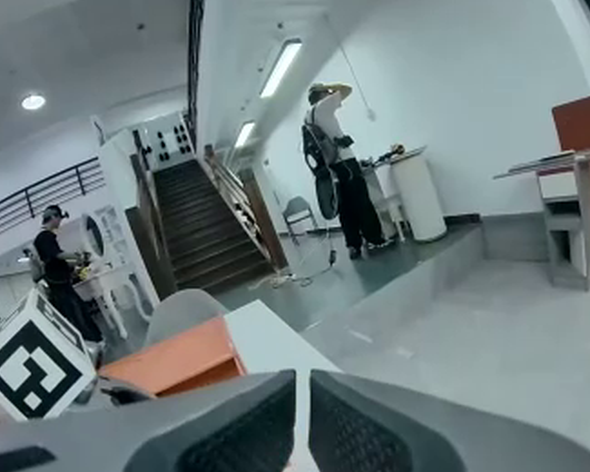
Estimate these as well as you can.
depth from camera for the spot at pixel (x=113, y=175)
I need it in metres. Round it.
=> 3.0 meters
depth from camera for the spot at pixel (x=247, y=82)
I need it in metres. Round it.
=> 3.8 meters
depth from camera for the spot at pixel (x=360, y=77)
I need it in metres. Round it.
=> 2.7 meters
depth from camera for the spot at pixel (x=216, y=191)
I need it in metres. Round it.
=> 5.3 meters
depth from camera for the spot at pixel (x=153, y=140)
I need it in metres. Round it.
=> 7.7 meters
